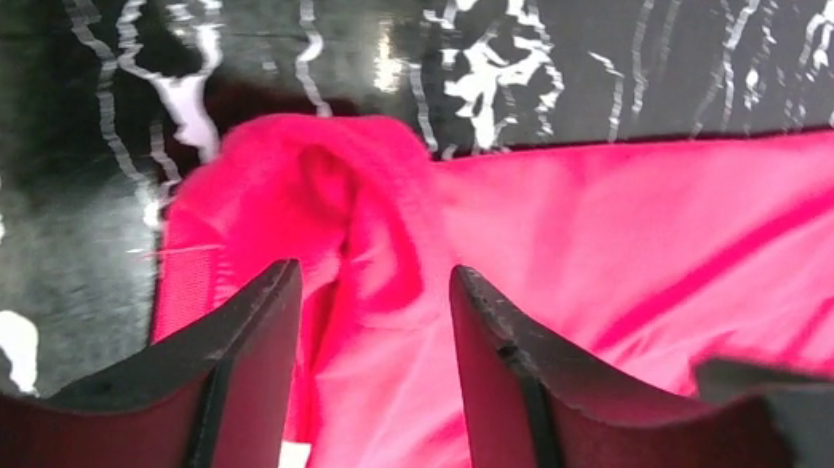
Measure how far the white tag at pixel column 293, row 460 is from the gripper's fingertips. [m]

About 0.088 metres.

Align with the cloth at pixel column 665, row 254: left or right?

Right.

